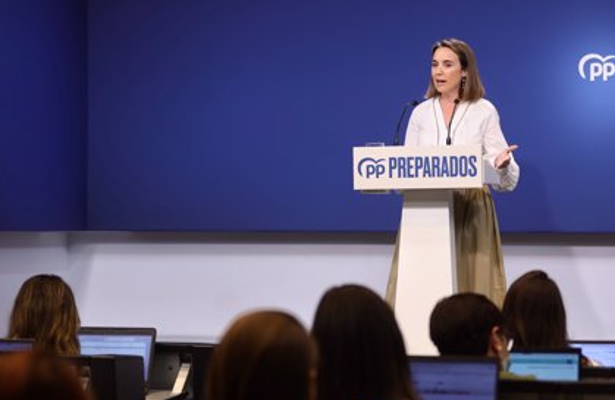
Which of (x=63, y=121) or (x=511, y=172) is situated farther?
(x=63, y=121)

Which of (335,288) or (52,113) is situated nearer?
(335,288)

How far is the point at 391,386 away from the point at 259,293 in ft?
20.2

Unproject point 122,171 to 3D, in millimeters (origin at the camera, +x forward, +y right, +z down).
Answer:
(8860, -1194, -185)

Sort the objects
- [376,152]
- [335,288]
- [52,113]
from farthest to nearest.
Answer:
[52,113] → [376,152] → [335,288]

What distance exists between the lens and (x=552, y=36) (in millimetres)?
8256

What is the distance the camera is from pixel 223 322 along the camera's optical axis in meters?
9.00

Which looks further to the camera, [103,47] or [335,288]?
[103,47]

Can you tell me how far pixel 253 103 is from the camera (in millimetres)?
8634

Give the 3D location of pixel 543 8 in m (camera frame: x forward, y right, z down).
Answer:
(8.27, 1.41, -1.14)

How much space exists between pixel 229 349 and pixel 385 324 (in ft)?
2.40

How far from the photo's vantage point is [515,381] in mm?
3270

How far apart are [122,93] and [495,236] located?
344cm

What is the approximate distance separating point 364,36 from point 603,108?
1493 millimetres

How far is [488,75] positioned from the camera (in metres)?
8.31

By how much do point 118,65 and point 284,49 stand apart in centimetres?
112

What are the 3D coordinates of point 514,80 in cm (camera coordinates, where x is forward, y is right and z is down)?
(828, 123, -71)

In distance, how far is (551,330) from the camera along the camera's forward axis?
4.35 meters

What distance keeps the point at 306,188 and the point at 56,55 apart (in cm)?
177

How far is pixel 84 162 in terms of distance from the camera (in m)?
8.91

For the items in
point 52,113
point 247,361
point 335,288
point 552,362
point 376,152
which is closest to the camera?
point 247,361

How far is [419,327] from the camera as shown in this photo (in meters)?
5.62

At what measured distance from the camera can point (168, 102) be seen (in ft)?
28.8
